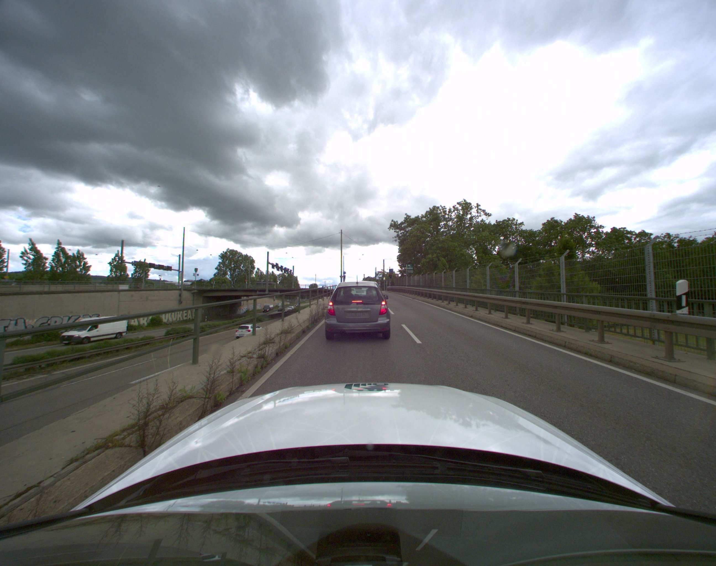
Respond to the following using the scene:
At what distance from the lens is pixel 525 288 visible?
1034 centimetres

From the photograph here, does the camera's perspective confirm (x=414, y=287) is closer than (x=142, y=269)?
Yes

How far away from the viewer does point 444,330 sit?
8324 mm

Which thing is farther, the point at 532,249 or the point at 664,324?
the point at 532,249

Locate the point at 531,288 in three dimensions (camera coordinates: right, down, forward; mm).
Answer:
(6264, 260, 9989)

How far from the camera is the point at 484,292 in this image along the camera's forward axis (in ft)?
43.8

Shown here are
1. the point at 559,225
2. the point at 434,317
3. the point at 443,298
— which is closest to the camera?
the point at 434,317

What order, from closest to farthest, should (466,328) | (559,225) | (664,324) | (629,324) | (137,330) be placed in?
(664,324) < (629,324) < (466,328) < (137,330) < (559,225)

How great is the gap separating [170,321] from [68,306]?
57.5 ft

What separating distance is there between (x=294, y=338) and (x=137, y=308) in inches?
1859

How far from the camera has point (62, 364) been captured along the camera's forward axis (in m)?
17.4

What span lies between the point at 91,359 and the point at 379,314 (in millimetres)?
23571

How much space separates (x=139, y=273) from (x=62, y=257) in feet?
35.1

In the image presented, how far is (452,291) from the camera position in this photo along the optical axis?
15663mm

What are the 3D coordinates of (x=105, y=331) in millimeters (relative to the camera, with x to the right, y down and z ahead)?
(-28637, 5461, 29760)

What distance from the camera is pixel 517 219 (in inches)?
2285

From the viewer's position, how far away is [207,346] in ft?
81.0

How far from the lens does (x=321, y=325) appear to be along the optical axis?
9654 millimetres

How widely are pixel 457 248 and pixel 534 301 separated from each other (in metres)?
30.0

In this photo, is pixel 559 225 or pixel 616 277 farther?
pixel 559 225

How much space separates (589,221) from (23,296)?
89058mm

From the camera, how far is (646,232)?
56910 millimetres

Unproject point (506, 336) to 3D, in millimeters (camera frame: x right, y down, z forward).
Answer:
(3949, 1494, 7356)
